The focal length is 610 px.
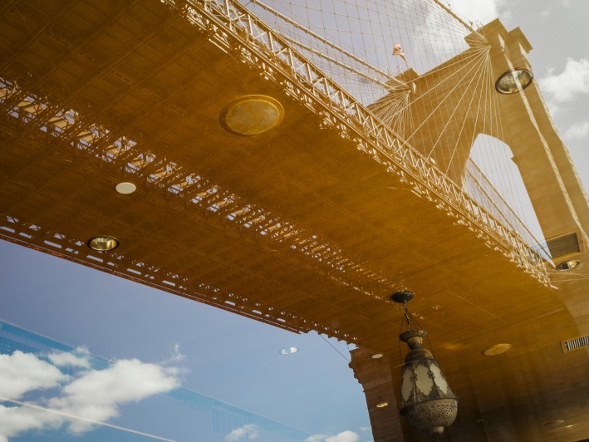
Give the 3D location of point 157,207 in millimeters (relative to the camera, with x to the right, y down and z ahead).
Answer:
(-4322, -432, 19148)

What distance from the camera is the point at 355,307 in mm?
27911

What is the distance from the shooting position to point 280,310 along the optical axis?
91.0 ft

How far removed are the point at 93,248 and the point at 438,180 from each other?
12.2 m

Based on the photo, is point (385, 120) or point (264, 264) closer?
point (264, 264)

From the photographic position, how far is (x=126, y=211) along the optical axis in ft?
62.1

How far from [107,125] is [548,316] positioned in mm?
23155

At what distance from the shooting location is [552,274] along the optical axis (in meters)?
28.2

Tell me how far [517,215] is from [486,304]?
11.0 meters

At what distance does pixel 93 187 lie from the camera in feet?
58.7

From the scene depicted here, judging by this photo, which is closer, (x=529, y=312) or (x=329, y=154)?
(x=329, y=154)

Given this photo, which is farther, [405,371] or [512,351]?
[512,351]

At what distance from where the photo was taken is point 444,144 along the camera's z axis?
33.8m

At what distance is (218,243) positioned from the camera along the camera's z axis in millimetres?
21940

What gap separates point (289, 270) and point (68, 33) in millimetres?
13696

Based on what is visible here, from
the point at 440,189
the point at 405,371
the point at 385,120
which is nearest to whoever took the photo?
the point at 405,371

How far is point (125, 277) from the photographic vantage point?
22.3m

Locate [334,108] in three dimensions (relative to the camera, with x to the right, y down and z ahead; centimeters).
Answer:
(106, -298, 1618)

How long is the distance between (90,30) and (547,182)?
22.9 m

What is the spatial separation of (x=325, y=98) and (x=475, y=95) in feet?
64.9

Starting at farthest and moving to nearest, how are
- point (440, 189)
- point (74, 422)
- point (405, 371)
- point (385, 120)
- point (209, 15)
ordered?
1. point (385, 120)
2. point (74, 422)
3. point (440, 189)
4. point (209, 15)
5. point (405, 371)

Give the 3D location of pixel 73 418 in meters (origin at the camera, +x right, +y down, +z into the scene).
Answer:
(-9.80, 8.75, 26.87)

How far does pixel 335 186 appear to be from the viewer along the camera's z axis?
19.1 meters
